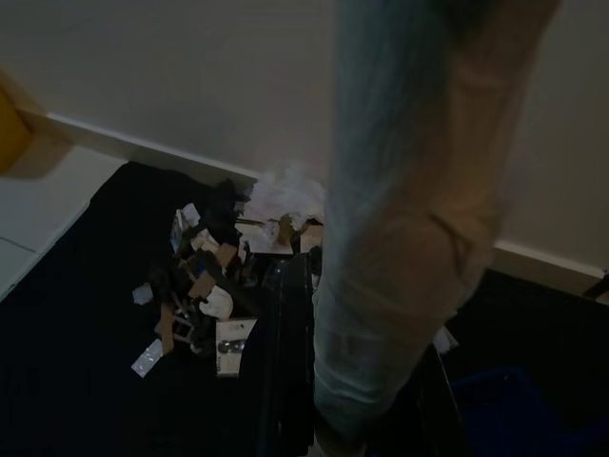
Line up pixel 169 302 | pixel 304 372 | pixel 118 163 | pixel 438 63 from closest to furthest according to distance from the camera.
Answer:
pixel 438 63 < pixel 304 372 < pixel 169 302 < pixel 118 163

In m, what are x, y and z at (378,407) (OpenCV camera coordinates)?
(0.012, 0.030, 0.065)

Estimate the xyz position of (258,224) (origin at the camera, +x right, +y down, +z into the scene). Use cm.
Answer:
(-8.7, -0.6, 68.7)

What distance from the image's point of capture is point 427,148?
1.93 inches

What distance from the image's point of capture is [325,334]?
62 millimetres

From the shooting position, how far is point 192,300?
0.62m

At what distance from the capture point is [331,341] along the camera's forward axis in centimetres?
6.2

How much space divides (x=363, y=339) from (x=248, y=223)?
63.7 cm

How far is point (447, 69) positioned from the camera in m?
0.04

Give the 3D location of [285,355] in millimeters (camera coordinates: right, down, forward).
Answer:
(-4, 22, 67)

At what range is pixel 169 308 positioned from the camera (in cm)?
63.2

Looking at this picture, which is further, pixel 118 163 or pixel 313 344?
pixel 118 163

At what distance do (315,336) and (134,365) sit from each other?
646 mm

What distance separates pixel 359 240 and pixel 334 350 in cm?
1.9

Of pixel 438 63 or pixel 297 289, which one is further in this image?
pixel 297 289

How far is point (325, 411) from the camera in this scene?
0.07m

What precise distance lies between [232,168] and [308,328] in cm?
72.5

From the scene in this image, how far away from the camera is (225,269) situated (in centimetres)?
63.7

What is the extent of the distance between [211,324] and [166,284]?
10.6cm

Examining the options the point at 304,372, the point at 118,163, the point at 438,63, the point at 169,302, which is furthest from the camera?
the point at 118,163

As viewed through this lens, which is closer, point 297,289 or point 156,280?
point 297,289

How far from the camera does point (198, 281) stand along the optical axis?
0.62 m

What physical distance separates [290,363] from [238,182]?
2.452 ft
